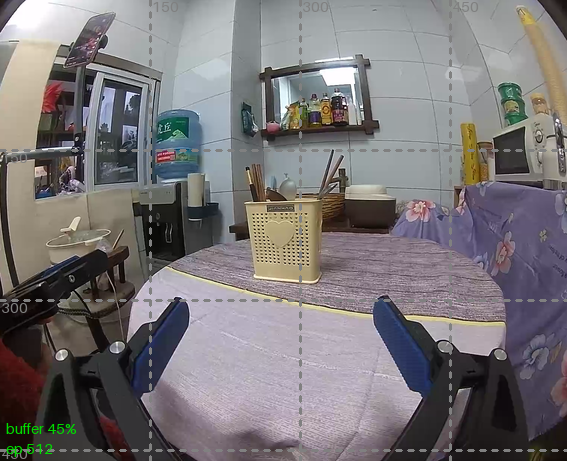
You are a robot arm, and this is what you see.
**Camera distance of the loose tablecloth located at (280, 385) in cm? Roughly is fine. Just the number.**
18

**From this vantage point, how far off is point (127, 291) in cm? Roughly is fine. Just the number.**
65

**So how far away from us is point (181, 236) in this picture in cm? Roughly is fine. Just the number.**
108

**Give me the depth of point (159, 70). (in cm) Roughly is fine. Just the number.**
111

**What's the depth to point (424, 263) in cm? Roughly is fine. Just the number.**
46

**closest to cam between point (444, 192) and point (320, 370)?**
point (320, 370)

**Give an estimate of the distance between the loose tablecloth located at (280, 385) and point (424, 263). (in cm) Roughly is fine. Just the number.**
44

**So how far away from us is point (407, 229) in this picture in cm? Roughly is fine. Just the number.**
86

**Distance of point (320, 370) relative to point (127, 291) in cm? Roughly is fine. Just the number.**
73

